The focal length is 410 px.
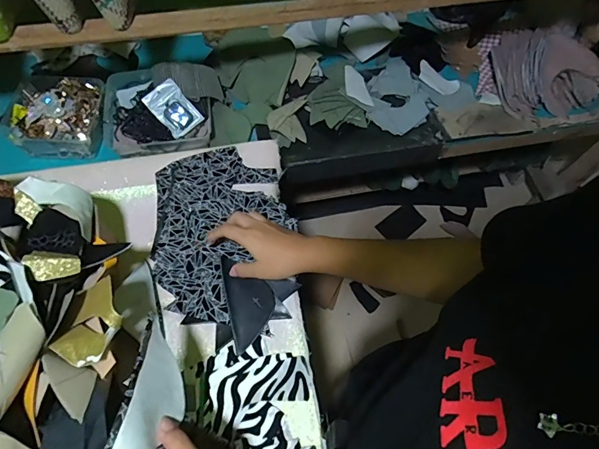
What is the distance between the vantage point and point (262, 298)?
1.854 feet

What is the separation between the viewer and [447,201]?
1579mm

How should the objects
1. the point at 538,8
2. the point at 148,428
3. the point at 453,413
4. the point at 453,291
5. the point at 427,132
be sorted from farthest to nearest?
the point at 538,8 > the point at 427,132 > the point at 453,291 > the point at 148,428 > the point at 453,413

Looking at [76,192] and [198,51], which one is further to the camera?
[198,51]

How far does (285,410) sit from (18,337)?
30.3 centimetres

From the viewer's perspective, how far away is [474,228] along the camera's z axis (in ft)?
4.822

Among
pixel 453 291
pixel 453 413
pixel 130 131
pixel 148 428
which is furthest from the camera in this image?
pixel 130 131

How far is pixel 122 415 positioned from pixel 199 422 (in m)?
0.169

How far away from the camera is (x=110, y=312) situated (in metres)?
0.401

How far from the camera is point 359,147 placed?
0.852 m

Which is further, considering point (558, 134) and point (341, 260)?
point (558, 134)

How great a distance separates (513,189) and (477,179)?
0.452ft

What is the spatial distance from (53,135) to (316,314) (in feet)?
2.909

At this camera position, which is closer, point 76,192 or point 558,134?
point 76,192

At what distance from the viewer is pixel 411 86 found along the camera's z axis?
2.969 ft

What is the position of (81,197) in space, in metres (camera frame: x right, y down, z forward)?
(-0.256, -0.032, 0.481)

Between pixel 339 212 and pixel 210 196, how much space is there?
905 millimetres

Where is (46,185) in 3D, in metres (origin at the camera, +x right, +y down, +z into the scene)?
(-0.303, -0.047, 0.493)

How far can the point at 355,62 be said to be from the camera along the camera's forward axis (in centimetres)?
94.9

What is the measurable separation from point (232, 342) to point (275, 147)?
1.044 feet

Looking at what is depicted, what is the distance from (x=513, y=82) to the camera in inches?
35.96

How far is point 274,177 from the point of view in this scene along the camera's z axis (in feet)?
2.159

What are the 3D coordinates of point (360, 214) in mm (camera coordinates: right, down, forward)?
(227, -36, 1497)
